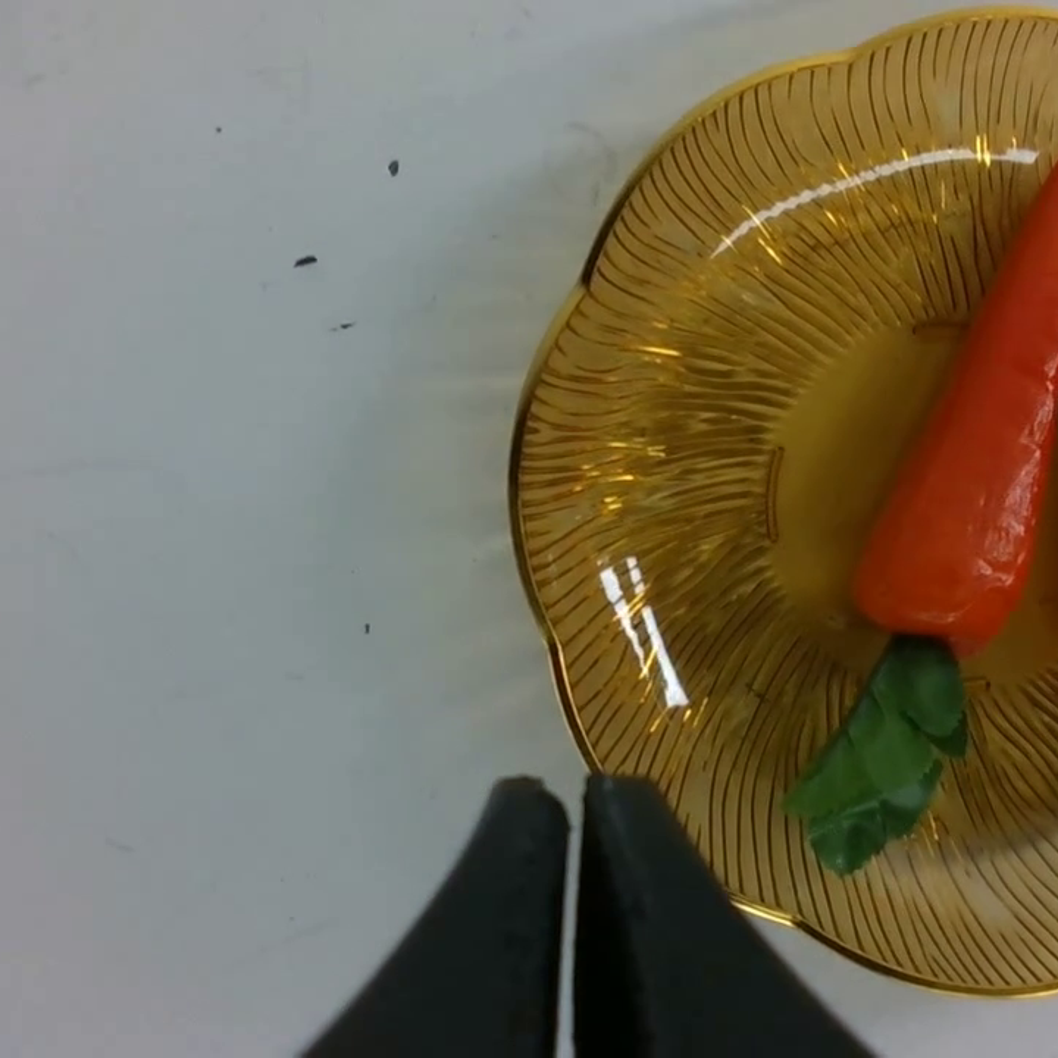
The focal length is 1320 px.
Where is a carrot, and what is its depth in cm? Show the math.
Pixel: (941, 575)
Edges: (892, 486), (1033, 537)
Apparent size = sqrt((1033 - 892)**2 + (537 - 486)**2) = 150 px
True size ~ 3.7 cm
Depth = focal length * true size / apparent size = 1320 * 3.7 / 150 = 32.6 cm
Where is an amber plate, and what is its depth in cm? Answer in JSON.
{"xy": [751, 340], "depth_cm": 37.3}
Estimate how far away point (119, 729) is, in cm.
36.8
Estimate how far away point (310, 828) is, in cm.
36.9
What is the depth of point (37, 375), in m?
0.372
